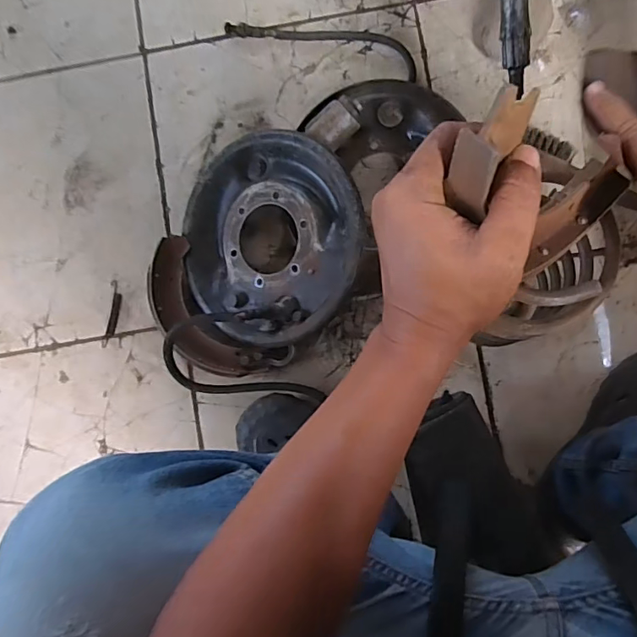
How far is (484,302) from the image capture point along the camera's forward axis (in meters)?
0.220

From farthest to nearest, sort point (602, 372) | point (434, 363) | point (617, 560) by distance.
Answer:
point (602, 372) > point (617, 560) > point (434, 363)

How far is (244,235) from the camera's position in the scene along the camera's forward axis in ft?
2.358

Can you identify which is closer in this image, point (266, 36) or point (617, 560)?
point (617, 560)

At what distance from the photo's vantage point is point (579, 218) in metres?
0.346

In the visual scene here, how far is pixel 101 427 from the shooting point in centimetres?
77.1

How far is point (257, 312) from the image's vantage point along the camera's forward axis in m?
0.648

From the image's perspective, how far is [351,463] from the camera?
0.786 ft

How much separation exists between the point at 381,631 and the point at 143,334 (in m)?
0.549

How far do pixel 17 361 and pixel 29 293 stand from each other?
0.099 meters

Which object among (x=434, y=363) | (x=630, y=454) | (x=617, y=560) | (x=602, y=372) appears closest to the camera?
(x=434, y=363)

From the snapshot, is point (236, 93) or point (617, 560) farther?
point (236, 93)

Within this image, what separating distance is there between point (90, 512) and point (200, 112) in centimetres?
63.1

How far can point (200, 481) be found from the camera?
32.2 cm

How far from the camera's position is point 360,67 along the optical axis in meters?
0.706

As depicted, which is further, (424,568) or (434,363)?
(424,568)

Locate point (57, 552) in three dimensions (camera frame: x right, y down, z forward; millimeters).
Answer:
(-120, 113, 267)

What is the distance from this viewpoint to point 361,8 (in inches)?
27.85

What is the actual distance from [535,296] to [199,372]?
510mm

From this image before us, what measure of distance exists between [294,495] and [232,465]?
4.96 inches

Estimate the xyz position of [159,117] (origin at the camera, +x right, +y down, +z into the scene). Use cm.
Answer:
(-21.8, -29.3, 77.6)

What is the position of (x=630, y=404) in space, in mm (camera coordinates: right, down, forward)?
(398, 110, 552)

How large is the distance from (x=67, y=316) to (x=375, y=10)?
629 mm
